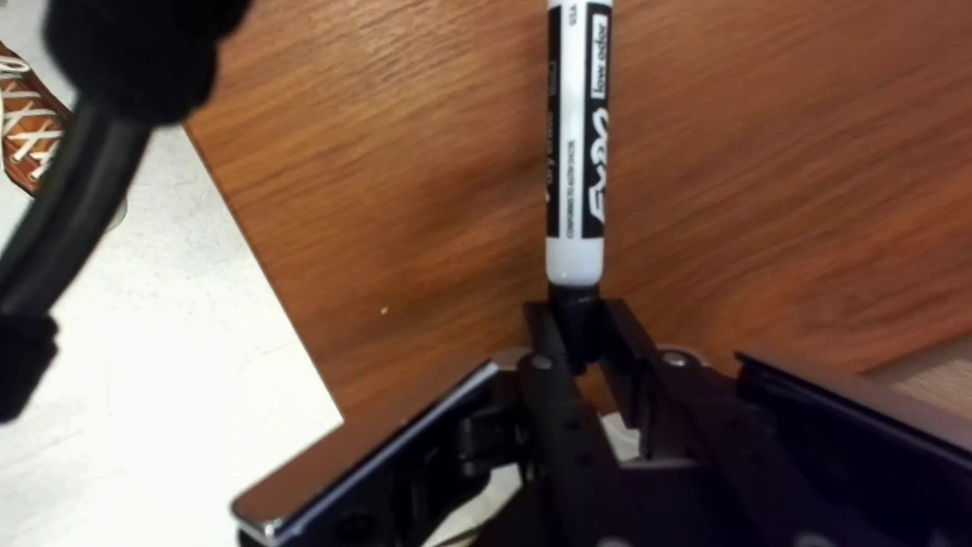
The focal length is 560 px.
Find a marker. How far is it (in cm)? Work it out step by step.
Pixel: (572, 191)
Edges: (547, 143), (607, 143)
Span in pixels = 607 - 547 = 60 px
Real span: about 1.6 cm
Distance = focal length * real span / span in pixels = 560 * 1.6 / 60 = 14.9 cm
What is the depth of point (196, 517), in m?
1.153
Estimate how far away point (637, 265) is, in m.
0.211
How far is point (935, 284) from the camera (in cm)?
20.6
